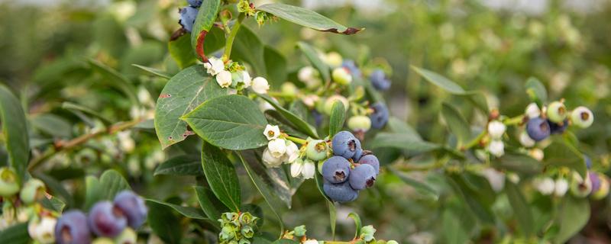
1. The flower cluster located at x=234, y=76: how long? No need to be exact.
3 cm
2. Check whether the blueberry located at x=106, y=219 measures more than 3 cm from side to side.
nope
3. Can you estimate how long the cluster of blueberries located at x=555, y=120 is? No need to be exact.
4 cm
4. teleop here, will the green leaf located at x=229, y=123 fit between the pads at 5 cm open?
yep
